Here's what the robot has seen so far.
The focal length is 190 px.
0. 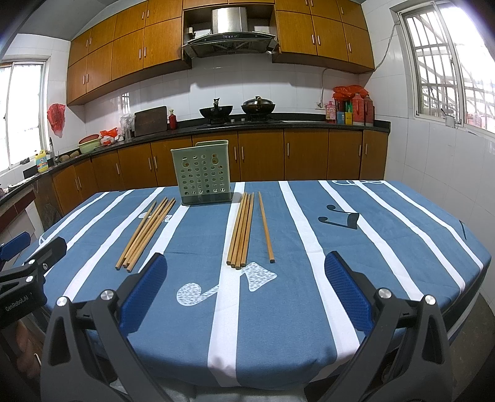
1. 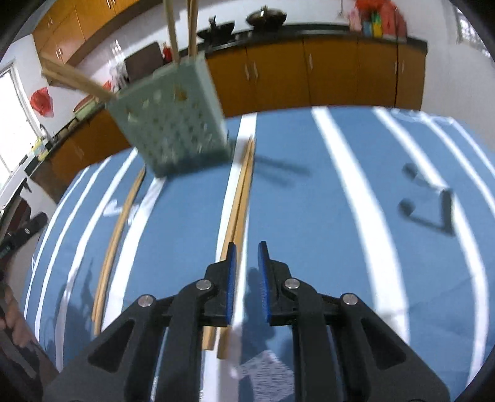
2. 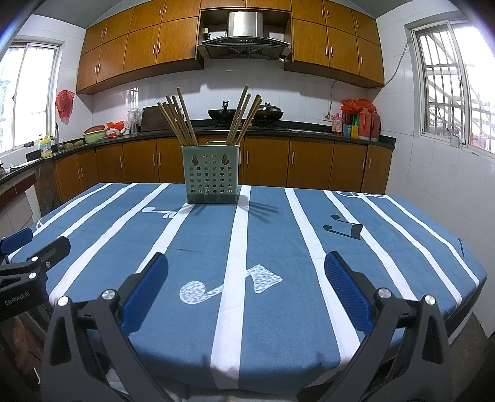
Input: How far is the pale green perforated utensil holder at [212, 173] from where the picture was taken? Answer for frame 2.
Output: It's about 0.440 m away.
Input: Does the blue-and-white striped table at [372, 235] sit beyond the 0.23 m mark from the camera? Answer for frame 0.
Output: Yes
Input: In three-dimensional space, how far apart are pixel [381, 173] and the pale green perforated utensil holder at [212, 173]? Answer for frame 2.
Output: About 1.935 m, straight-line.
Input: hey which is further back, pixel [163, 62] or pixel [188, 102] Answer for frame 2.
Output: Pixel [188, 102] is further away.
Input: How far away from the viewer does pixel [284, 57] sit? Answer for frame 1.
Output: The camera is 0.972 m from pixel [284, 57].
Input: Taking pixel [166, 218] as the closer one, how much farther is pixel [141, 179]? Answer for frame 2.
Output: Estimated 1.205 m.
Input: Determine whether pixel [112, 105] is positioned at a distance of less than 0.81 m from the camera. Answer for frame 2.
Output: No
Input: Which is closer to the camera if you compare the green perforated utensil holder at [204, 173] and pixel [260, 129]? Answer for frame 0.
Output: The green perforated utensil holder at [204, 173] sits closer.
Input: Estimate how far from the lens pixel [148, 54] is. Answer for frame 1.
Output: 1.237 m, roughly.
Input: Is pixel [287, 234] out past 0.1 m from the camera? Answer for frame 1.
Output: Yes
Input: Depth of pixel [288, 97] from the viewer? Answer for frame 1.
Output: 1.202 m.
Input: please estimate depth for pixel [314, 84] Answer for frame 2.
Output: Pixel [314, 84] sits about 1.794 m away.
